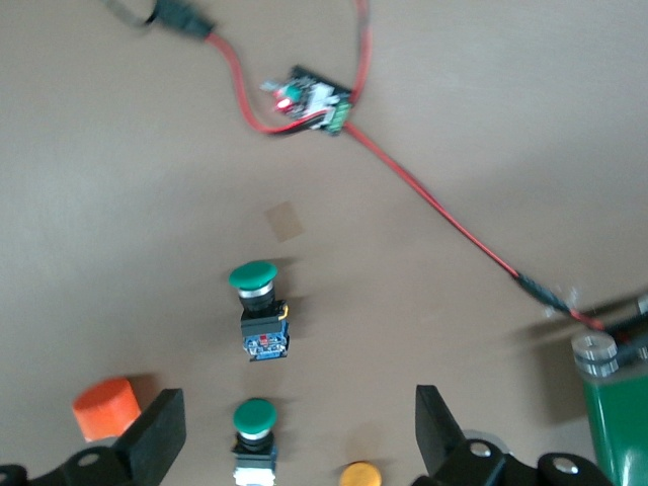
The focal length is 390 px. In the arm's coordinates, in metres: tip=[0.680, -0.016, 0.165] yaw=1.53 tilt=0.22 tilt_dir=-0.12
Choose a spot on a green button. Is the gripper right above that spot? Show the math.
Green button: pixel (250, 275)
Where the gripper would land: (317, 258)
Gap right in the picture: about -0.052 m
Gap up in the picture: about -0.004 m
Picture right, in the arm's axes = (cos(yaw), sin(yaw)) = (cos(1.53), sin(1.53)) = (0.041, 0.999)
Picture up, in the arm's axes = (-sin(yaw), cos(yaw)) = (-0.999, 0.041)
Move = gap right * picture right + gap up * picture up = -0.052 * (0.041, 0.999) + (-0.004) * (-0.999, 0.041) = (0.002, -0.052) m
Target = tip + move = (0.680, -0.016) + (0.002, -0.052) = (0.682, -0.068) m
Distance to move = sqrt(0.002^2 + (-0.052)^2) = 0.052 m
Lined up (within 0.02 m)? 0.052 >= 0.02, so no
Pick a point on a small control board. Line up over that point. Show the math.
Small control board: pixel (307, 95)
Where the gripper would land: (317, 258)
Gap right in the picture: about -0.003 m
Gap up in the picture: about 0.129 m
Picture right, in the arm's axes = (cos(yaw), sin(yaw)) = (cos(1.53), sin(1.53)) = (0.041, 0.999)
Picture up, in the arm's axes = (-sin(yaw), cos(yaw)) = (-0.999, 0.041)
Move = gap right * picture right + gap up * picture up = -0.003 * (0.041, 0.999) + 0.129 * (-0.999, 0.041) = (-0.129, 0.002) m
Target = tip + move = (0.680, -0.016) + (-0.129, 0.002) = (0.551, -0.014) m
Distance to move = sqrt((-0.129)^2 + 0.002^2) = 0.129 m
Lined up to begin with (within 0.02 m)? 0.129 >= 0.02, so no
